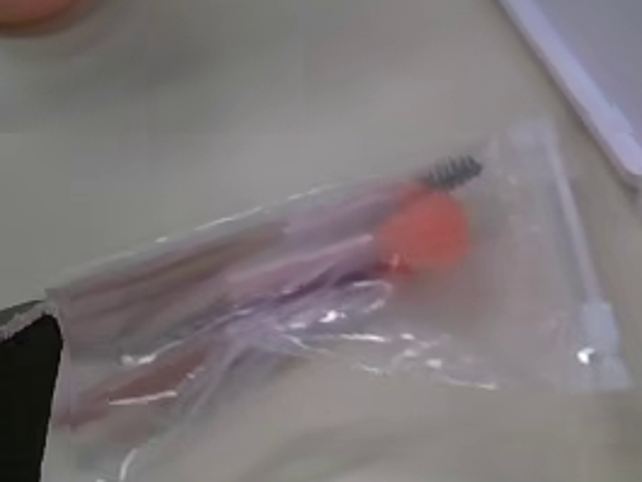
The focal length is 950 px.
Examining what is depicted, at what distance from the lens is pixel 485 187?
0.282 meters

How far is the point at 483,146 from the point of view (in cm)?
29.2

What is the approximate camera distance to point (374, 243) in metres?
0.271

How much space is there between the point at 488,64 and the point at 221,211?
3.98 inches

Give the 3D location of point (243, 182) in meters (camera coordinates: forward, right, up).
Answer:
(0.294, -0.024, 0.018)

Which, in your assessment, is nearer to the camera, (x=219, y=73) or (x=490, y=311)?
(x=490, y=311)

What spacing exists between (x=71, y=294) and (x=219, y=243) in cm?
4.6

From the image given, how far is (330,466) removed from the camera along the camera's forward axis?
23.8 centimetres

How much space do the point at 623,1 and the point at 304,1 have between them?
0.130 meters

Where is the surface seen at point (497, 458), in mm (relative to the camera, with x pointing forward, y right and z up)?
(234, 44, -54)

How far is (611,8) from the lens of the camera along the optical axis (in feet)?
0.827

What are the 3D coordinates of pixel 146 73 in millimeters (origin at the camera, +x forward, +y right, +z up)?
(329, -60, 58)

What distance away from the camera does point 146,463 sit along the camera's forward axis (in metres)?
0.244

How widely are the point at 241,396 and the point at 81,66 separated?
148mm

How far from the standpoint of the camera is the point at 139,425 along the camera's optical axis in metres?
0.250

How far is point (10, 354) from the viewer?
88 mm

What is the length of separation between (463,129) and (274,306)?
85mm

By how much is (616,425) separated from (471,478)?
0.127 ft

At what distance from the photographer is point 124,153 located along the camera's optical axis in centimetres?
30.8
